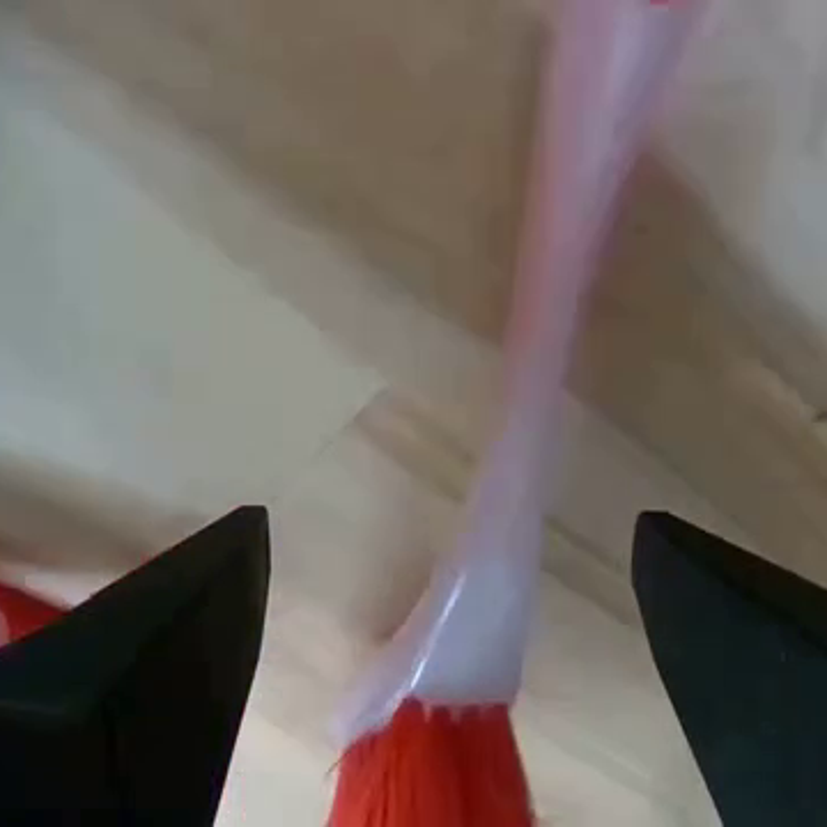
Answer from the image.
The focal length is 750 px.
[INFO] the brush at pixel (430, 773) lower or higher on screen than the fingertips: Lower.
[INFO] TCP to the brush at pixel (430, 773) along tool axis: 1.4 cm.
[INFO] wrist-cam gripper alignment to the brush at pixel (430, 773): 0.4 cm left, 5.7 cm down.
